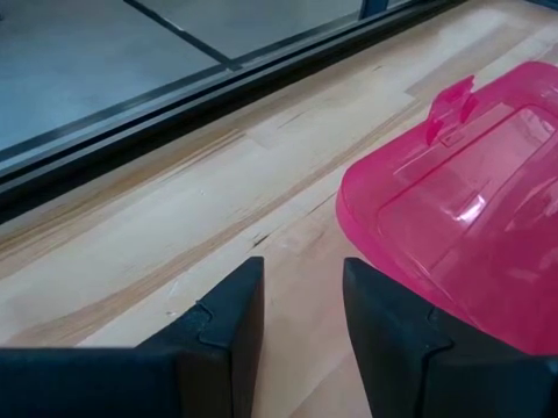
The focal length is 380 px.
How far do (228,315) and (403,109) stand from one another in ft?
0.944

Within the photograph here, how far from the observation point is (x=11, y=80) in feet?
5.819

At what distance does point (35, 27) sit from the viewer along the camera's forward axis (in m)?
2.137

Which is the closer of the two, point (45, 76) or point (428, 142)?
point (428, 142)

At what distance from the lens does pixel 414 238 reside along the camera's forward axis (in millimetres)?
219

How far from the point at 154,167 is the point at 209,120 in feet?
0.206

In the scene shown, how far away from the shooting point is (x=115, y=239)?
0.213 m

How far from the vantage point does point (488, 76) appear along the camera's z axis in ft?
1.185

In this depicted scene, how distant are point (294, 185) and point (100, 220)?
4.78 inches

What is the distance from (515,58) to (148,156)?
0.376m

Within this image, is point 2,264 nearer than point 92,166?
Yes

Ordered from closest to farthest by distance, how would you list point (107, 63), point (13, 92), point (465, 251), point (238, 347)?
point (238, 347) → point (465, 251) → point (13, 92) → point (107, 63)

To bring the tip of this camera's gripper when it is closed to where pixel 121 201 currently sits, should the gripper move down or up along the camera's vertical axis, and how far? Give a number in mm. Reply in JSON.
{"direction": "up", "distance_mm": 24}

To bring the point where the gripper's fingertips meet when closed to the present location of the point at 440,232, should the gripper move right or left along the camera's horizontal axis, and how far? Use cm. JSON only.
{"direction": "right", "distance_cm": 8.7}

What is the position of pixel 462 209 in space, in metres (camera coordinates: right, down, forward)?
(0.114, 0.000, 0.236)

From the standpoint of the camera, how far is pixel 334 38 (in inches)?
14.35

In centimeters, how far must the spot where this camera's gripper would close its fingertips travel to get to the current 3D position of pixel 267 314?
8.6

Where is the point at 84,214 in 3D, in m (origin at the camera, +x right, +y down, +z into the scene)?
(-0.117, 0.003, 0.223)

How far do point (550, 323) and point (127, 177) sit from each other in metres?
0.256

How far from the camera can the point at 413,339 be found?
6.6 centimetres

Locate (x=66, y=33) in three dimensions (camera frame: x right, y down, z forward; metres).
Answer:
(-1.204, -0.999, 2.108)

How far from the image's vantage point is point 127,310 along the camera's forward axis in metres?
0.185

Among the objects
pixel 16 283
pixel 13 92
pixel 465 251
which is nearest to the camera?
pixel 16 283

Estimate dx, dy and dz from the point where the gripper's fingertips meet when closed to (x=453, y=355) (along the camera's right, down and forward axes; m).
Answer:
(0.018, 0.003, -0.052)

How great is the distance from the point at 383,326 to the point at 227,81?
0.859ft

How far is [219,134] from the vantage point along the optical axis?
280 mm

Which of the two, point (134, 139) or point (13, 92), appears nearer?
point (134, 139)
